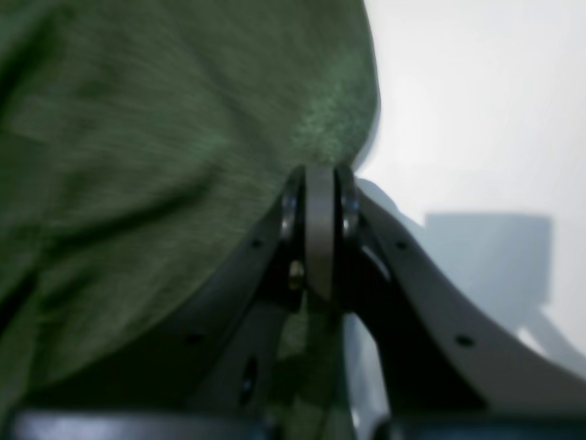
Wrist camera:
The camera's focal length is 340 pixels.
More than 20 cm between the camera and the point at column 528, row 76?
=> no
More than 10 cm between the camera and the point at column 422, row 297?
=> no
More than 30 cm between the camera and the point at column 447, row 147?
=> no
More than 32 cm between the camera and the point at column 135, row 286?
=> no
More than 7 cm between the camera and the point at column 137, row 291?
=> yes
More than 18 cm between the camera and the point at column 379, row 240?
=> no
